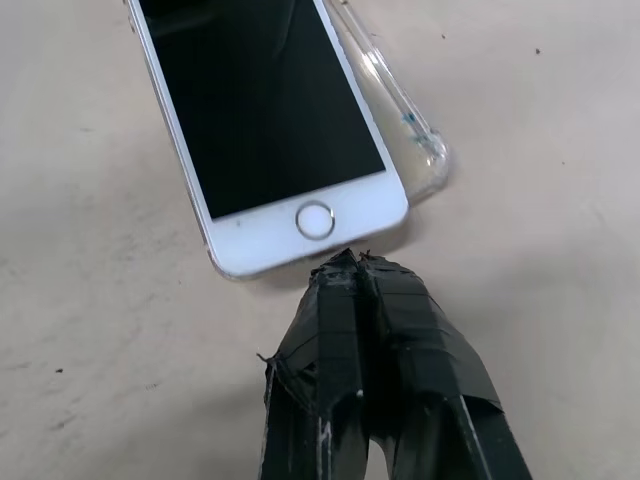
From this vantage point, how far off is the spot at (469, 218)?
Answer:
Roughly 12.9 centimetres.
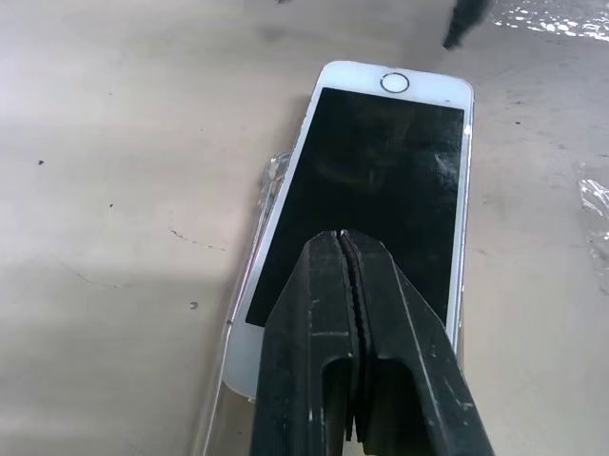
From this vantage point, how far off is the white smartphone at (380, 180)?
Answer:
Roughly 11.4 centimetres.
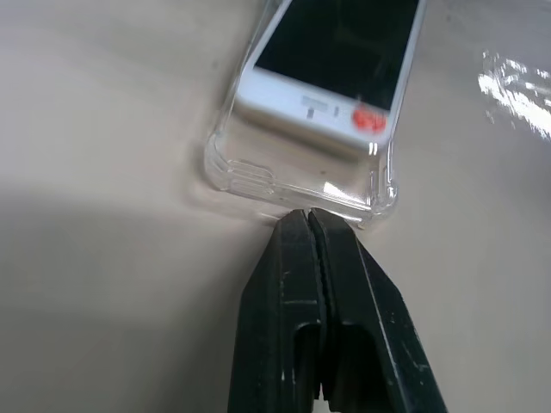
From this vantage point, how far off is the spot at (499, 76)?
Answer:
Roughly 15.5 centimetres.
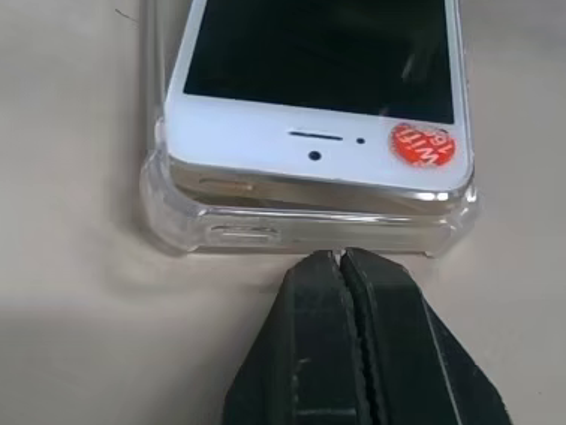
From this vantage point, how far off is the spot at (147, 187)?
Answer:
Roughly 9.8 centimetres.
